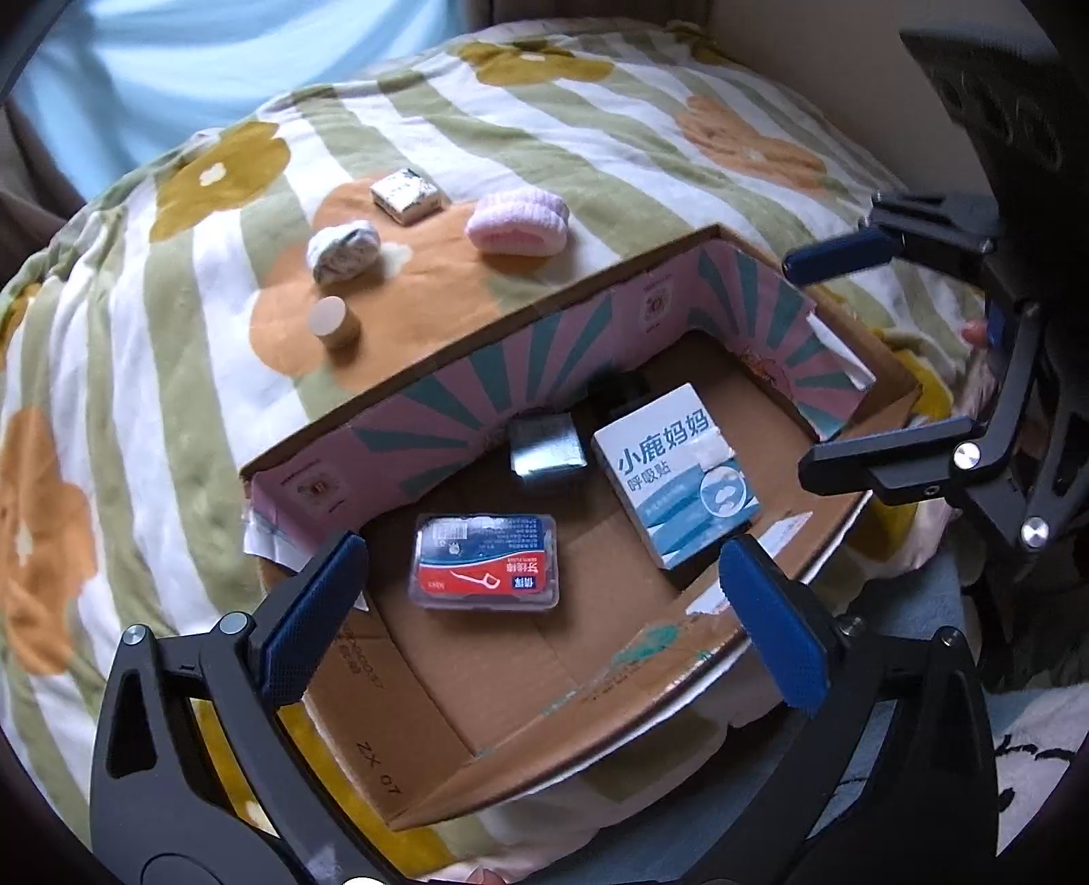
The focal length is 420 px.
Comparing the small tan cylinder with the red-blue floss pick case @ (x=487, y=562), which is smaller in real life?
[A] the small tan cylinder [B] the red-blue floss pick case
A
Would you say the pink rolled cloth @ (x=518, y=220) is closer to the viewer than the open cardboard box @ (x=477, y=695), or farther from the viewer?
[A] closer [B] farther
B
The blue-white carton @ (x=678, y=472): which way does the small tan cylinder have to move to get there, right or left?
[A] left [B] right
B
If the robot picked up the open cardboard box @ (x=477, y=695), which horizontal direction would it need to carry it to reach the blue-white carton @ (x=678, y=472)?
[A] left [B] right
B
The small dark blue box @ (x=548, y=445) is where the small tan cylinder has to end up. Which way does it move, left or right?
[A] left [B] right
B
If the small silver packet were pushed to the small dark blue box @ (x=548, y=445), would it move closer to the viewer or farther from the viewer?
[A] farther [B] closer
B
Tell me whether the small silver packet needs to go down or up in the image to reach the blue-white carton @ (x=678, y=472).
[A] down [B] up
A
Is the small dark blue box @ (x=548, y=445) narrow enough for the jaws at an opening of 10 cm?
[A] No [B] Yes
B
